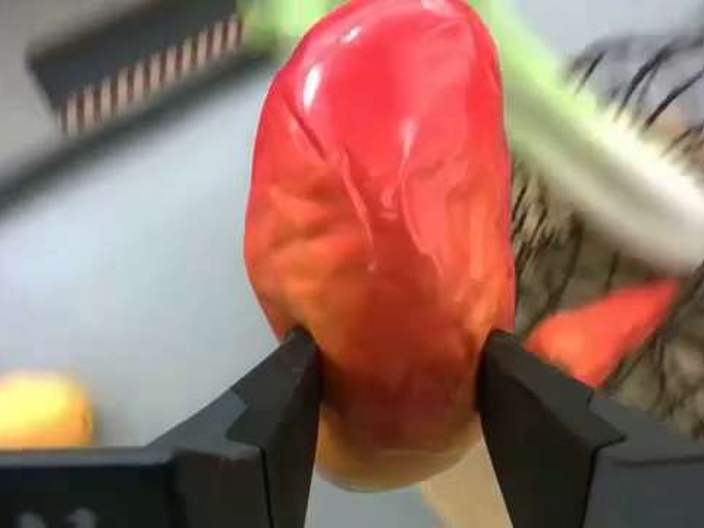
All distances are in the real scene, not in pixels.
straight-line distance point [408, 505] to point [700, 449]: 9.9 inches
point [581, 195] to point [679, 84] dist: 5.5 inches
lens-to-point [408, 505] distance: 10.9 inches
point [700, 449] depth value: 2.3 inches
